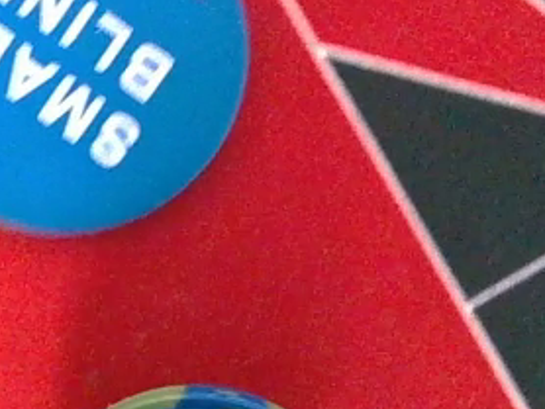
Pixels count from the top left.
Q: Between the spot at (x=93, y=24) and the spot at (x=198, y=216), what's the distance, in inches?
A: 1.2
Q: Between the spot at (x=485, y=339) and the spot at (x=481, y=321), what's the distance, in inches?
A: 0.1
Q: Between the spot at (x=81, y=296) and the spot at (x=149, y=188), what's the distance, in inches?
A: 0.7
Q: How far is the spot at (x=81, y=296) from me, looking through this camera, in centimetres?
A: 10.5
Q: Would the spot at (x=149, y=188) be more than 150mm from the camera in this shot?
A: Nope
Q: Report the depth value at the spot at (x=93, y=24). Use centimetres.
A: 9.8
